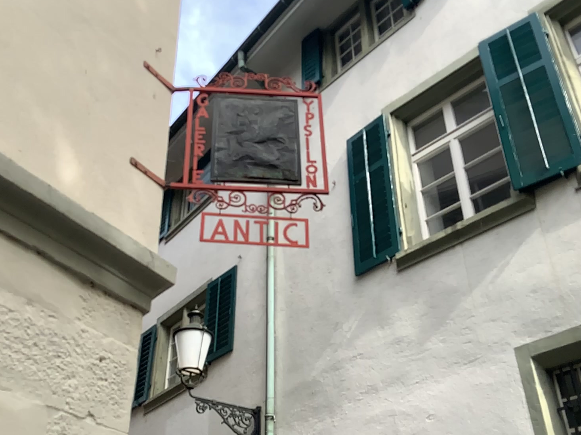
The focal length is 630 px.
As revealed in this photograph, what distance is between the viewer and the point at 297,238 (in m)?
2.62

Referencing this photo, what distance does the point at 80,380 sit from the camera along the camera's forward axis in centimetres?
194

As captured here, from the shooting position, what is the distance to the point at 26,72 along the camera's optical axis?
7.13 feet

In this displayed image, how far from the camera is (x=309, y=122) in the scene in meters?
2.88

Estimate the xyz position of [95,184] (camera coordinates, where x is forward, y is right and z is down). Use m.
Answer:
(2.27, -0.71, -0.12)

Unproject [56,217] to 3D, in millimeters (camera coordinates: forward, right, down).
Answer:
(1993, -743, 0)

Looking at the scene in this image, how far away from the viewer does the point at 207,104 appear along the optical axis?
9.58ft

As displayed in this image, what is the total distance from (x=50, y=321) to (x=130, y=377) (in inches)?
14.8

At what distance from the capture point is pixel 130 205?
2419 mm

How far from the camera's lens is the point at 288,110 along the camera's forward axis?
2.90m

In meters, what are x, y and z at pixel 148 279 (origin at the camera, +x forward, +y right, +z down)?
(2.32, -0.52, 0.23)

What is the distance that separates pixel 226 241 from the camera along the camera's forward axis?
2552 mm

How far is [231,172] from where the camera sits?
8.89 ft

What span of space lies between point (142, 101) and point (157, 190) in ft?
1.37
